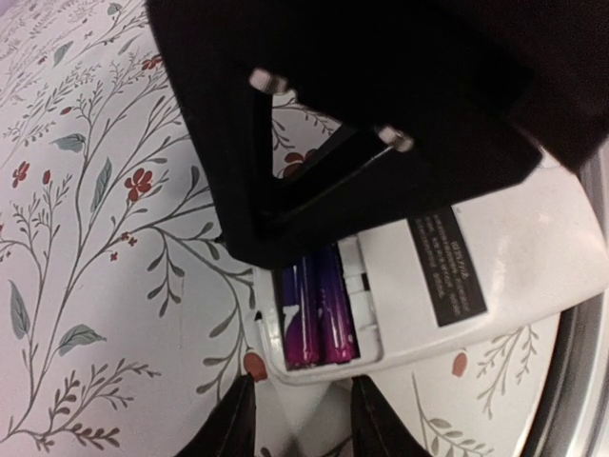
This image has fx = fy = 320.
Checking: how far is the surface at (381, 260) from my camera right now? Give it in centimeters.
About 9.5 centimeters.
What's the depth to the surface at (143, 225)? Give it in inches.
About 4.8 inches.
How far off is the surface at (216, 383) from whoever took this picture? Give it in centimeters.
About 9.8 centimeters.
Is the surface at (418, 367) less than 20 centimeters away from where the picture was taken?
Yep.
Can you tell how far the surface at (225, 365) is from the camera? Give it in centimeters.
About 10.1 centimeters.
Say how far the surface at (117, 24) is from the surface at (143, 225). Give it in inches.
About 7.4 inches.
